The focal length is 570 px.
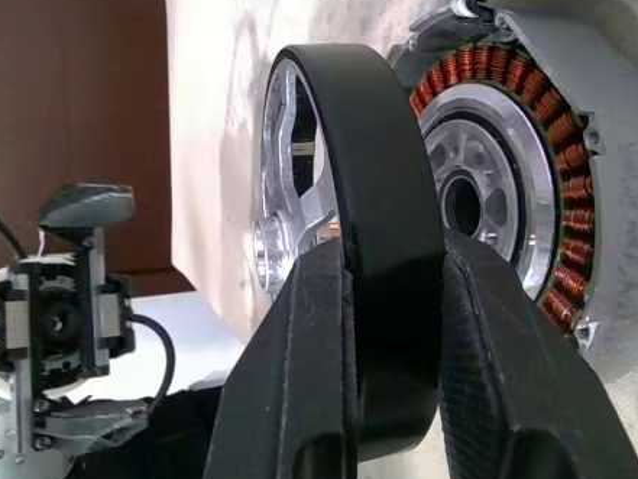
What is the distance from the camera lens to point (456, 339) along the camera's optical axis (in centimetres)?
7.7

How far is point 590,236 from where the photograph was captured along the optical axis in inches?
4.18

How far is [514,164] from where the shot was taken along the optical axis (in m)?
0.122

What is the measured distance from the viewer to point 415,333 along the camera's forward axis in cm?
8.5

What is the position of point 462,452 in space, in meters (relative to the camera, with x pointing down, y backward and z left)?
(0.027, -0.073, -0.018)

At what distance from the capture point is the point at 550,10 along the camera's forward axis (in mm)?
124

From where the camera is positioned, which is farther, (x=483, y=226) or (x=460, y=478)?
(x=483, y=226)

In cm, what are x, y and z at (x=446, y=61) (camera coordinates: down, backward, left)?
(-4.6, -14.5, -3.3)

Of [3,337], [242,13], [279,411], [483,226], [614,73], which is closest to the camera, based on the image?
[279,411]

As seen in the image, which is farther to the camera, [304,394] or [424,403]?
[424,403]

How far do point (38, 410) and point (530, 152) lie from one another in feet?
0.714

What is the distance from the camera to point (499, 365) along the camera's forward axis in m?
0.065

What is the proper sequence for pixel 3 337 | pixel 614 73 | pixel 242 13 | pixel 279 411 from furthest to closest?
pixel 242 13 > pixel 3 337 > pixel 614 73 > pixel 279 411

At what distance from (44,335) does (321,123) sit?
7.98 inches

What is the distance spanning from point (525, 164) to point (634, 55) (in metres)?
0.031

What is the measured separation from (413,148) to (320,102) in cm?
1.7

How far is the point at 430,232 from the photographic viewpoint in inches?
3.33

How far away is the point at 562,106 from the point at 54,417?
0.747ft

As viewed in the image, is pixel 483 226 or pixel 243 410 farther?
pixel 483 226

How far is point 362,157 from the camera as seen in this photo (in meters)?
0.088

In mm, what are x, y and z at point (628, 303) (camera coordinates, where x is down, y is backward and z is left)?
(12, -109, -60)

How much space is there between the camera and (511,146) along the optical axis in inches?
4.81

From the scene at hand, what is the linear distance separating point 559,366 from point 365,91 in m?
0.055
